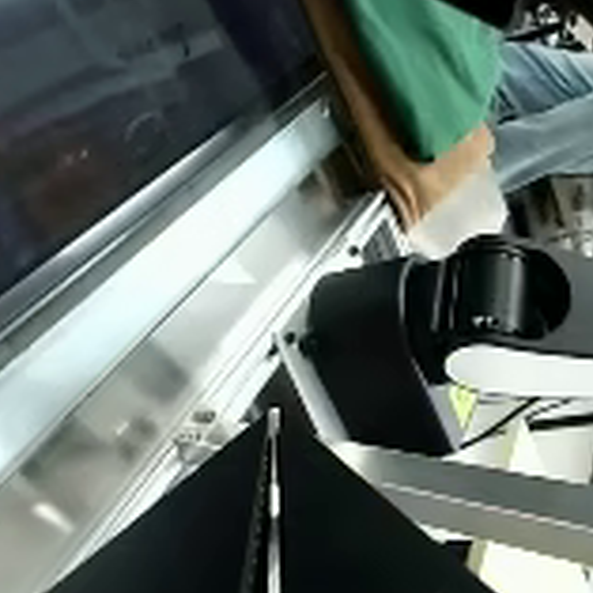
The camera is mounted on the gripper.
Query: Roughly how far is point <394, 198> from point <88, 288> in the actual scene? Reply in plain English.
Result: About 0.37 metres.
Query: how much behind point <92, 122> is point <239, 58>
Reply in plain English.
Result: It's 0.14 metres deeper.
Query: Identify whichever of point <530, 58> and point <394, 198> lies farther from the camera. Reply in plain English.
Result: Point <530, 58> is farther.
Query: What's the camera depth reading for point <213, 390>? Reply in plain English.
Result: Point <213, 390> sits about 0.53 metres away.
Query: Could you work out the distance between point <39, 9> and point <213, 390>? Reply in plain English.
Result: Best guess: 0.23 metres.
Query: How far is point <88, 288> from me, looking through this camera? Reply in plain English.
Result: It's 0.48 metres away.
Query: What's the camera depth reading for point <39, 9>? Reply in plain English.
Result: It's roughly 0.48 metres from the lens.
